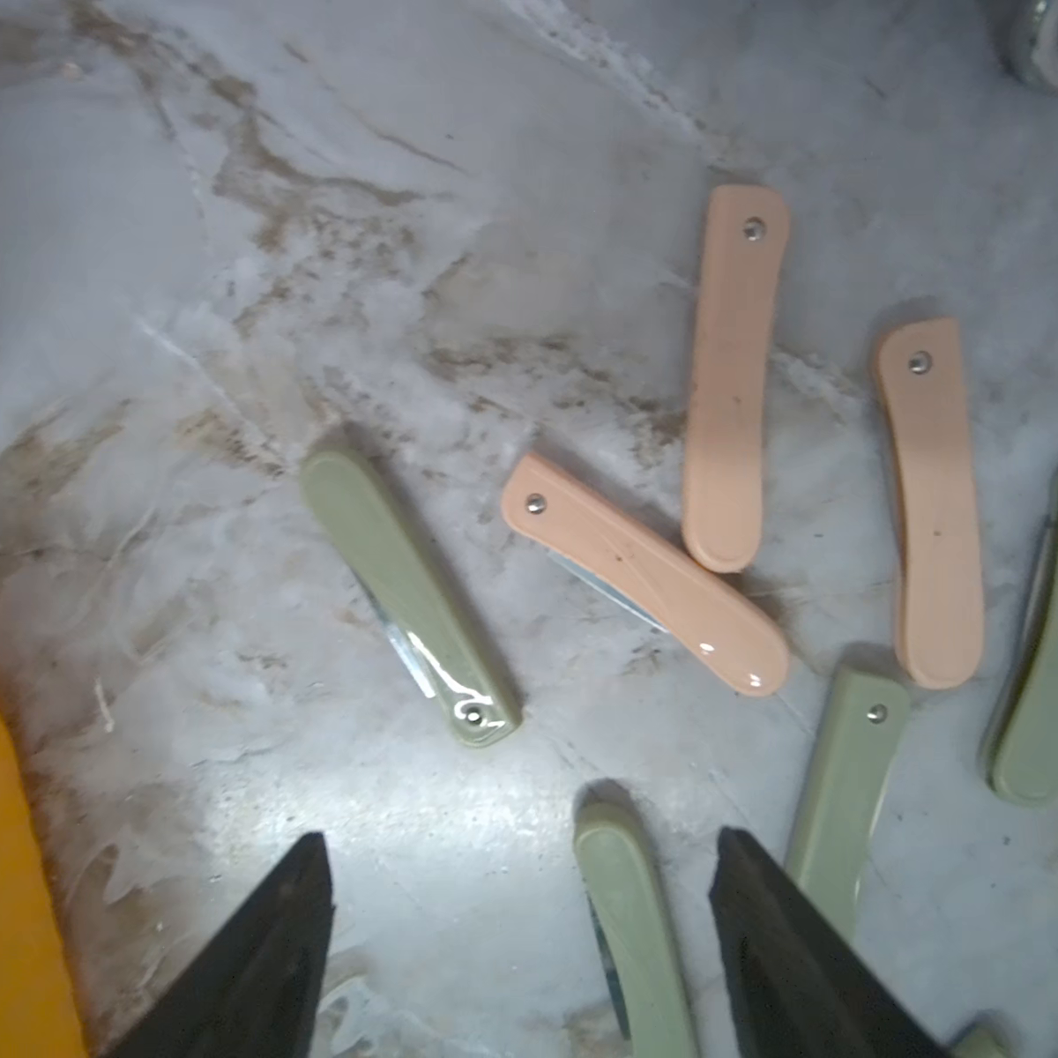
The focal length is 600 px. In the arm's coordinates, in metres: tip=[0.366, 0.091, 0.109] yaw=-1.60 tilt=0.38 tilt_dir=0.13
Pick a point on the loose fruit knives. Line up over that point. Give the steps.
Loose fruit knives: pixel (730, 376)
Going straight down, the gripper lands at: (550, 668)
Error right in the image ≈ 0.050 m
Error up in the image ≈ 0.083 m
Image right, in the arm's axes = (cos(yaw), sin(yaw)) = (cos(-1.60), sin(-1.60)) = (-0.029, -1.000)
Image up, in the arm's axes = (-sin(yaw), cos(yaw)) = (1.000, -0.029)
Move = error right * image right + error up * image up = 0.050 * (-0.029, -1.000) + 0.083 * (1.000, -0.029) = (0.082, -0.052) m
Target = tip + move = (0.366, 0.091) + (0.082, -0.052) = (0.448, 0.039) m
Distance to move = sqrt(0.082^2 + (-0.052)^2) = 0.097 m
Lined up already (within 0.02 m)? 0.097 >= 0.02, so no
